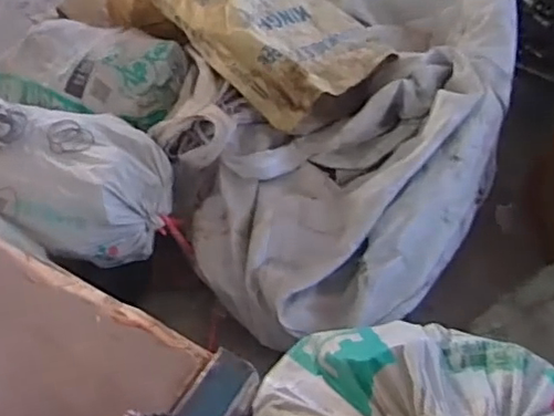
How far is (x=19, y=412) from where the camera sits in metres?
0.568

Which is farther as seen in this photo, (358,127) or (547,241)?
(547,241)

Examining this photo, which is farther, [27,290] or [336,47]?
[336,47]

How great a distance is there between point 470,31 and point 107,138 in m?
1.018

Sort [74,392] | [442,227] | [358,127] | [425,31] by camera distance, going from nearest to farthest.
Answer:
[74,392], [442,227], [358,127], [425,31]

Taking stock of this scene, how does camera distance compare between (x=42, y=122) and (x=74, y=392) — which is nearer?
(x=74, y=392)

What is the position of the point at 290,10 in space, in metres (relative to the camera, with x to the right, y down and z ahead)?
(0.035, -0.575, 1.868)

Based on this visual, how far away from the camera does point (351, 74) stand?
5.517 ft

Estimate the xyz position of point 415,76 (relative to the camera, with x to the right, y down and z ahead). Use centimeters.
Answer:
(34.5, -32.8, 163.3)

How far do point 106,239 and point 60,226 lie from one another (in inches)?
4.36

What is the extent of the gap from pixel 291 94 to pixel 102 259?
2.070 feet

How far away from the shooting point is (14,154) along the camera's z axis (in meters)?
1.493

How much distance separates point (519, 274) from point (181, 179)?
101.6cm

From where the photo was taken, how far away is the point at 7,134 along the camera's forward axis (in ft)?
5.002

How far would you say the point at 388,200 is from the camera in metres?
1.378

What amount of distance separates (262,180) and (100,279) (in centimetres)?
49.0

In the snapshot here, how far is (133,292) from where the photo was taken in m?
1.591

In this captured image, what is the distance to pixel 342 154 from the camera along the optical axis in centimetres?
169.7

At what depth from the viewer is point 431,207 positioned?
4.793 ft

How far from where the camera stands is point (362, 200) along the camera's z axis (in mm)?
1392

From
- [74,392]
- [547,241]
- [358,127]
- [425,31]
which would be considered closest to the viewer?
[74,392]

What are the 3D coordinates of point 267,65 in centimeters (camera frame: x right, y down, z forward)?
(-2.9, -36.4, 163.0)

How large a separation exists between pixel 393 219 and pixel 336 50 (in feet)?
1.831
